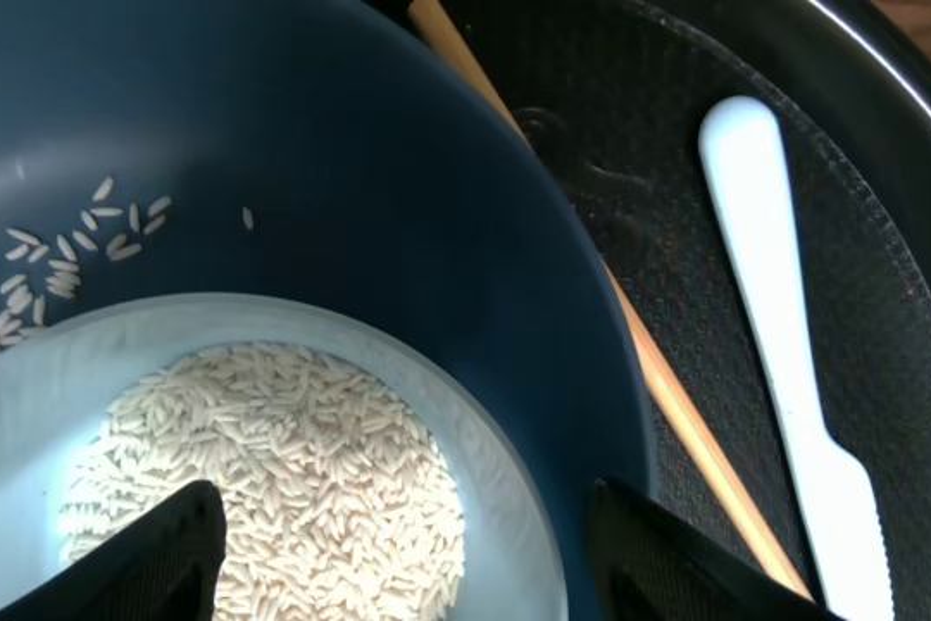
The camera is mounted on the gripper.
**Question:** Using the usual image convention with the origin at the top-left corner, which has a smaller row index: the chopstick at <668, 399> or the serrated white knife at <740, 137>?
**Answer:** the serrated white knife

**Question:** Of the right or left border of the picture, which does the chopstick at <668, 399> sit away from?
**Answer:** left

